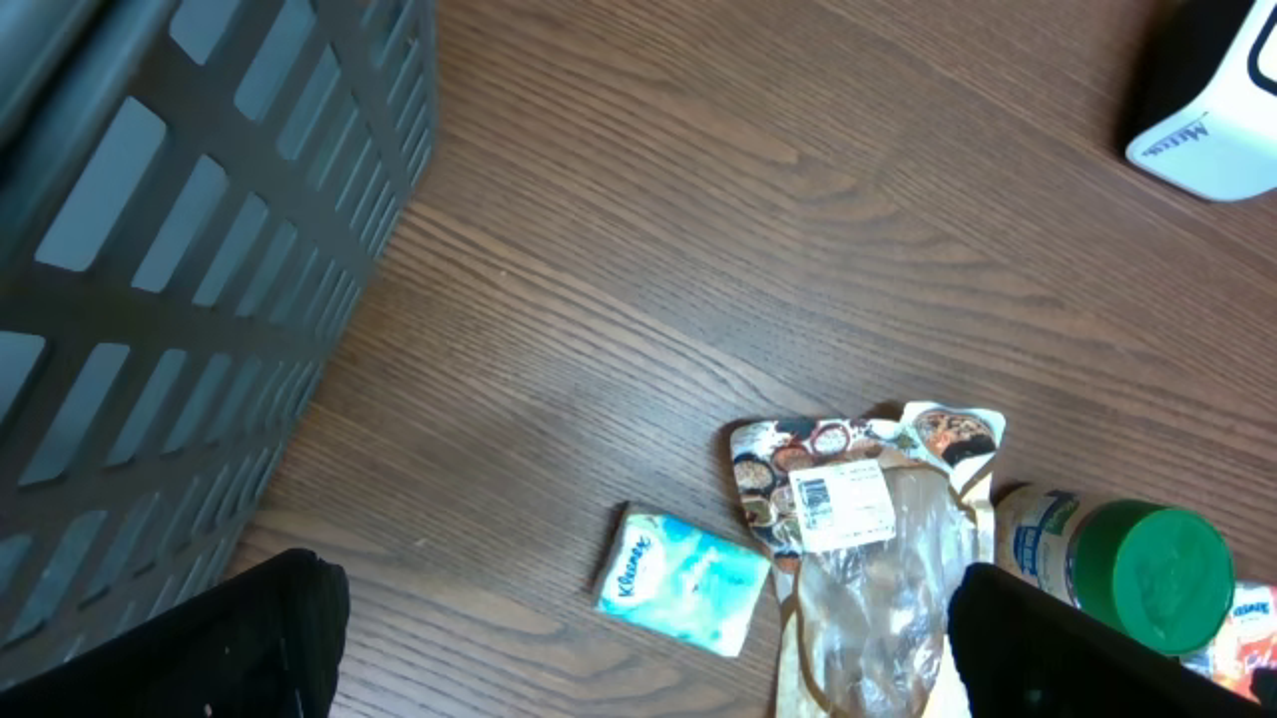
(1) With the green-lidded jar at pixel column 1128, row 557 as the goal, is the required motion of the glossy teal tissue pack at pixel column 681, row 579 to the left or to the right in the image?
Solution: right
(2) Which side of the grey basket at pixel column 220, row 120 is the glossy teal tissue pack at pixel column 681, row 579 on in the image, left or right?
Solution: right
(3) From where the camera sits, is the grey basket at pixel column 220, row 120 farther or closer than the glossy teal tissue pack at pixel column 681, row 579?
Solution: closer
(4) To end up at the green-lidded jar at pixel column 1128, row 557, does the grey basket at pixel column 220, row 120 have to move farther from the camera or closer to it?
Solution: farther
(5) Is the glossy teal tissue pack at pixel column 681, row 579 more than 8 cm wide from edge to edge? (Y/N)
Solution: N
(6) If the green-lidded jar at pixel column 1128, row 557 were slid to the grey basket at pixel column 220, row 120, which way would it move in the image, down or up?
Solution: up
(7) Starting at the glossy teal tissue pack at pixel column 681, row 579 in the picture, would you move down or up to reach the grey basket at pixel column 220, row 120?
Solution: up
